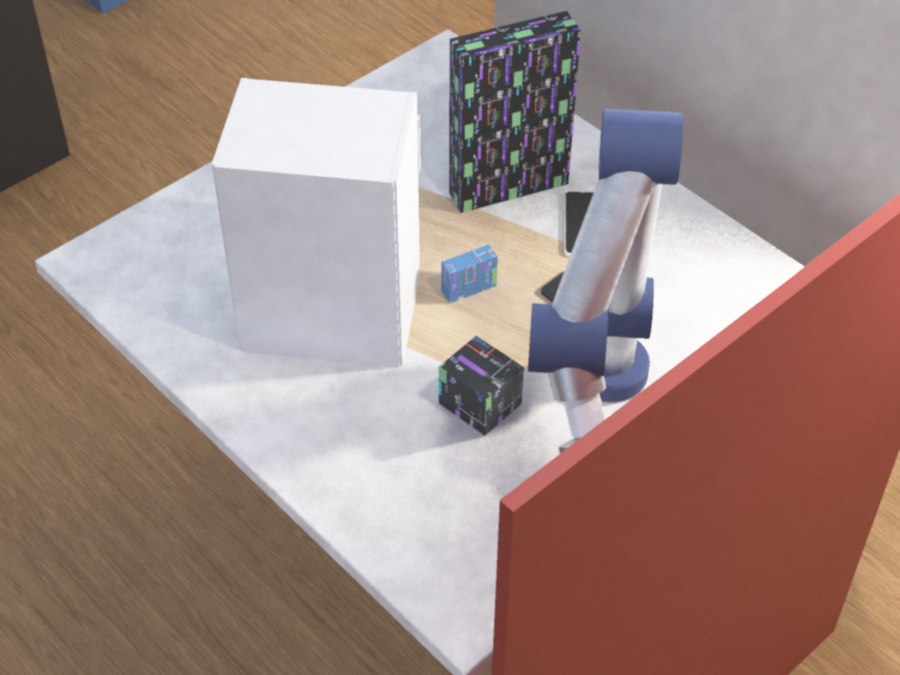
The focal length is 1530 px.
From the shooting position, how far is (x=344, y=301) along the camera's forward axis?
2.156 m

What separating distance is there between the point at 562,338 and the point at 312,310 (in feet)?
1.502

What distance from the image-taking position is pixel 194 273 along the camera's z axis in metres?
2.375

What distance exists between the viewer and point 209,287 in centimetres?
235.5

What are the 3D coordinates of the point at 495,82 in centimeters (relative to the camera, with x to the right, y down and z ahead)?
(6.8, -38.1, 229.1)

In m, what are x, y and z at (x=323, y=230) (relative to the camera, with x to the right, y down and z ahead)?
(-0.169, -0.143, 2.058)

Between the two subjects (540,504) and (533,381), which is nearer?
(540,504)

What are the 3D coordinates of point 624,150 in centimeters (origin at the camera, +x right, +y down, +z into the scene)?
(20.7, -22.2, 182.2)

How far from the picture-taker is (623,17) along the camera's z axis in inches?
102.71

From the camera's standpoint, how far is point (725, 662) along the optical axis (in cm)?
245.4

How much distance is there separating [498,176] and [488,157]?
49 millimetres

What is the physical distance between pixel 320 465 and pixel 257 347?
0.230m

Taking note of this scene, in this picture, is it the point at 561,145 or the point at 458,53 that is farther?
the point at 561,145

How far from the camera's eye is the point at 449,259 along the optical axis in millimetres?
2303

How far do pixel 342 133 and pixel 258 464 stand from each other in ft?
1.551

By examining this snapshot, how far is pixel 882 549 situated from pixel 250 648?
1.236m

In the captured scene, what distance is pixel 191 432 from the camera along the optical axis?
318.6cm

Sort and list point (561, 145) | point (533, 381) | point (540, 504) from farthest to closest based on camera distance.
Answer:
point (561, 145), point (533, 381), point (540, 504)

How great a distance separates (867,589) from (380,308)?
1299 mm

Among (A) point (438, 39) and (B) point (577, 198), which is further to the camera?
(A) point (438, 39)

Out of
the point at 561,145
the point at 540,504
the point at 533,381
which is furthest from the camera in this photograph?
the point at 561,145

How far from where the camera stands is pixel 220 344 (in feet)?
7.471

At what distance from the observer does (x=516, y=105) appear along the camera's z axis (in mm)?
2342
